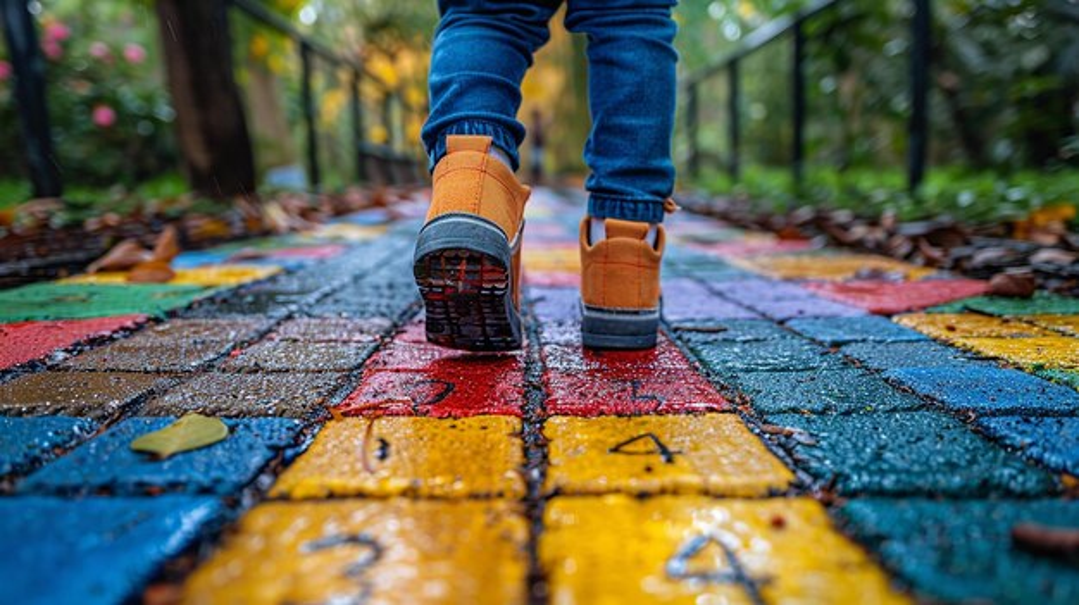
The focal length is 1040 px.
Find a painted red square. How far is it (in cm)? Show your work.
Location: (442, 388)
Edges: (345, 399), (523, 383)
Apparent size = sqrt((523 - 345)^2 + (399 - 383)^2) = 179 px
True size: about 12.7 cm
Depth = focal length * true size / apparent size = 1040 * 12.7 / 179 = 73.8 cm
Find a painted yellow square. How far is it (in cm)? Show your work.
Location: (411, 459)
Edges: (281, 474), (523, 452)
Apparent size = sqrt((523 - 281)^2 + (474 - 452)^2) = 243 px
True size: about 14.2 cm
Depth = focal length * true size / apparent size = 1040 * 14.2 / 243 = 60.8 cm
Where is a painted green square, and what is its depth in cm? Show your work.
Location: (909, 457)
Edges: (771, 423), (1054, 478)
Apparent size = sqrt((1054 - 771)^2 + (478 - 423)^2) = 288 px
True size: about 16.8 cm
Depth = focal length * true size / apparent size = 1040 * 16.8 / 288 = 60.7 cm
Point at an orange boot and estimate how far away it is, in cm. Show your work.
Location: (473, 250)
Edges: (471, 349), (473, 137)
Apparent size = sqrt((473 - 471)^2 + (349 - 137)^2) = 212 px
True size: about 15.6 cm
Depth = focal length * true size / apparent size = 1040 * 15.6 / 212 = 76.5 cm
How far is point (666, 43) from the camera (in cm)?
85.2
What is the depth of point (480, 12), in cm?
83.4
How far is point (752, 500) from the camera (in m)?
0.56
